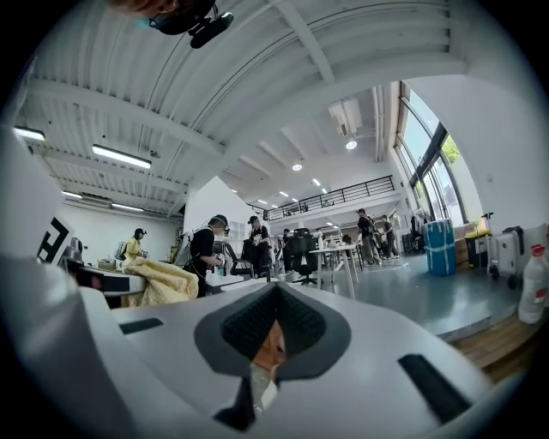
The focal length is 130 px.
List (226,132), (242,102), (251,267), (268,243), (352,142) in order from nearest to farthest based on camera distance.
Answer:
(242,102) → (226,132) → (251,267) → (268,243) → (352,142)

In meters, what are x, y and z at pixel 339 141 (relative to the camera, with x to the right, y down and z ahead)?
(2.847, -3.622, 5.074)

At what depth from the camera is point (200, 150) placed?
2.08 m

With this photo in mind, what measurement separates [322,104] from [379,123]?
14.469ft

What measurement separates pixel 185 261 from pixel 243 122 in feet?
6.81

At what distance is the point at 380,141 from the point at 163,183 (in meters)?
7.81

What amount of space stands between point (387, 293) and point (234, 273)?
2643 millimetres

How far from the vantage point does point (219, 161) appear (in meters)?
2.22

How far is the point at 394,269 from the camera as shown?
2.38 metres

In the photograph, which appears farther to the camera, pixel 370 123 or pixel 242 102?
pixel 370 123

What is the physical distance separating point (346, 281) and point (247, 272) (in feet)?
6.62

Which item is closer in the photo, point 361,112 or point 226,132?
point 226,132

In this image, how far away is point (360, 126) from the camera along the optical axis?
13.464 ft

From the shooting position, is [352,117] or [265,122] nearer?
[265,122]

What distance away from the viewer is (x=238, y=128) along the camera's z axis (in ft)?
5.79

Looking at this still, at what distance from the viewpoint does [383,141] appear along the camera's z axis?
13.134 ft

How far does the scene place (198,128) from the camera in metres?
1.61

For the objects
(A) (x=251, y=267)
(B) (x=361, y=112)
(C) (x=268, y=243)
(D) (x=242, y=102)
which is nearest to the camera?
(D) (x=242, y=102)

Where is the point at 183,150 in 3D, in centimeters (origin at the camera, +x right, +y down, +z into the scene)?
(-178.4, -133.0, 198.5)

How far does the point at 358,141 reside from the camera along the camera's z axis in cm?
499.6

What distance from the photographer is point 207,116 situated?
1.45m

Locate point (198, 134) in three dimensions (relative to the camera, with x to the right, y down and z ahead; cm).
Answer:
(-126.7, -139.5, 169.1)

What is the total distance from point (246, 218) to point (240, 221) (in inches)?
15.78
